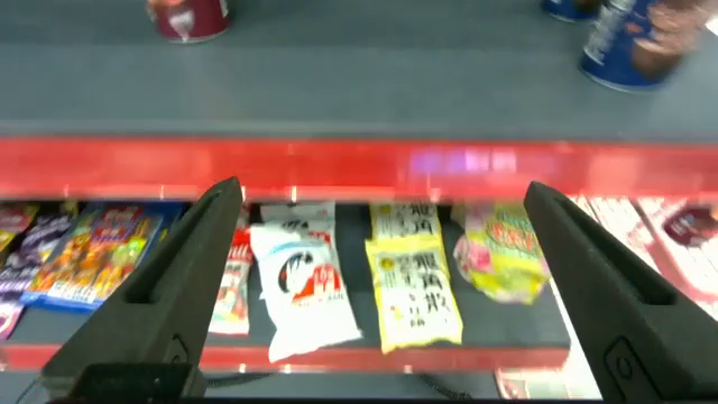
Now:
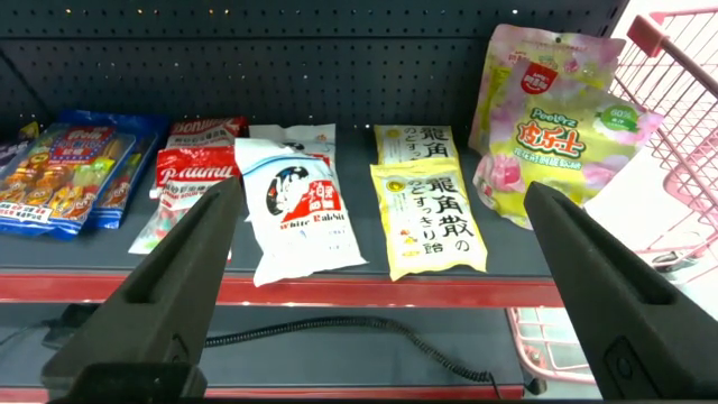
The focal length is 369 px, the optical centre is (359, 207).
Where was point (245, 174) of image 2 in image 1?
[259, 259]
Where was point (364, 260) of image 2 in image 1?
[360, 335]
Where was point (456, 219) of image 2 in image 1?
[436, 295]
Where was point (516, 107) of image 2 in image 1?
[485, 207]
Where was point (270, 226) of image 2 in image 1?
[282, 303]
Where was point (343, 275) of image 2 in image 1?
[343, 348]
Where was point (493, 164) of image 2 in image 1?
[468, 247]
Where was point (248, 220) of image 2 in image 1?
[262, 297]
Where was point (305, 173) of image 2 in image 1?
[310, 259]
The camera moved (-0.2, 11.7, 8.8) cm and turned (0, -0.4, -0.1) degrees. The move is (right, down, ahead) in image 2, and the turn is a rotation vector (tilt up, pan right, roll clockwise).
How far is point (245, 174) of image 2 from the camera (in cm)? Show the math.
In image 1: (259, 259)
Lens distortion: small
Corrected for the turn = (259, 259) rotated by (0, 0.4, 0.1) degrees = (262, 259)
Disparity in y = 259 - 174 = 85 px
Pixels from centre = 259 - 207 = 52 px
Depth = (focal length * move down - pixels from centre * move ahead) / disparity = (369 * 11.7 - 52 * 8.8) / 85 = (4317.3 - 457.6) / 85 = 3859.7 / 85 = 45.4 cm
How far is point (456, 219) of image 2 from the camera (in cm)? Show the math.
In image 1: (436, 295)
Lens distortion: small
Corrected for the turn = (436, 295) rotated by (0, 0.4, 0.1) degrees = (439, 295)
Disparity in y = 295 - 219 = 76 px
Pixels from centre = 295 - 207 = 88 px
Depth = (focal length * move down - pixels from centre * move ahead) / disparity = (369 * 11.7 - 88 * 8.8) / 76 = (4317.3 - 774.4) / 76 = 3542.9 / 76 = 46.6 cm
